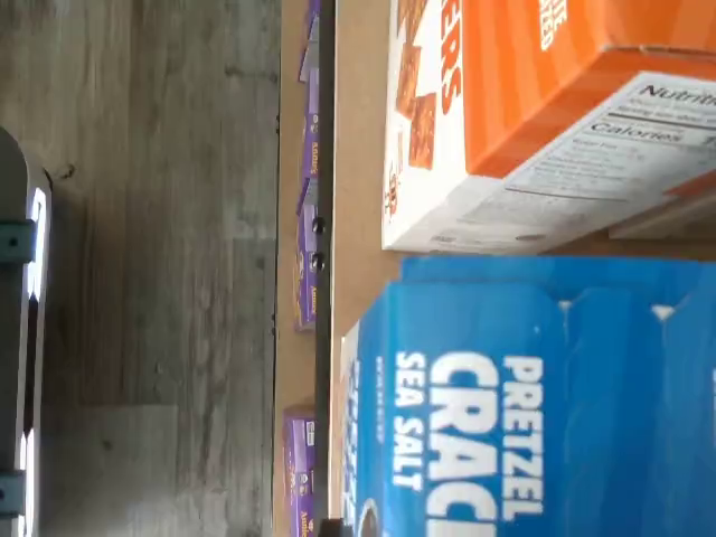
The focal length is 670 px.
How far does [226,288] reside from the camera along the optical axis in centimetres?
102.3

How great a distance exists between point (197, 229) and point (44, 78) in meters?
0.321

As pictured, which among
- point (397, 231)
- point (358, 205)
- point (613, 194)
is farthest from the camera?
point (358, 205)

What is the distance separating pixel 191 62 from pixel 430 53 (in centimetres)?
91.5

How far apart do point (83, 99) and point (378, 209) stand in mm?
857

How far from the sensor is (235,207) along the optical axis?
3.427ft

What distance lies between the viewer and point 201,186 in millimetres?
1041

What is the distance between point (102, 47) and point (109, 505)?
0.680m

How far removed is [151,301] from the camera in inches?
39.47

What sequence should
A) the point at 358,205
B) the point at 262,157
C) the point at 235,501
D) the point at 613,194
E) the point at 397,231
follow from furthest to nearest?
the point at 262,157
the point at 235,501
the point at 358,205
the point at 397,231
the point at 613,194

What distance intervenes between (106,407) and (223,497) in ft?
0.689

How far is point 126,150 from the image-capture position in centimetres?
102.9

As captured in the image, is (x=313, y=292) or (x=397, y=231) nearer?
(x=397, y=231)

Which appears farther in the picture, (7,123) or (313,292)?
(7,123)

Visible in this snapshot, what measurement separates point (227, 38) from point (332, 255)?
2.855 feet

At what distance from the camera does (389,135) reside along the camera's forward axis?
1.045 feet

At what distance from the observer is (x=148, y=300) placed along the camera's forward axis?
3.287 ft

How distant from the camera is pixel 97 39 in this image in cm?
104.7

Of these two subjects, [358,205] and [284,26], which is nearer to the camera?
[358,205]

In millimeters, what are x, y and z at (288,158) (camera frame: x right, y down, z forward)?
(-117, -181, 997)

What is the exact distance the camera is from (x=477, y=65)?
0.193m

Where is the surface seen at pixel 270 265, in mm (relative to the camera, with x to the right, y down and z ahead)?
(-150, -23, 1040)

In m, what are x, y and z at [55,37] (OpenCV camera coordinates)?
(-0.476, -0.371, 1.035)
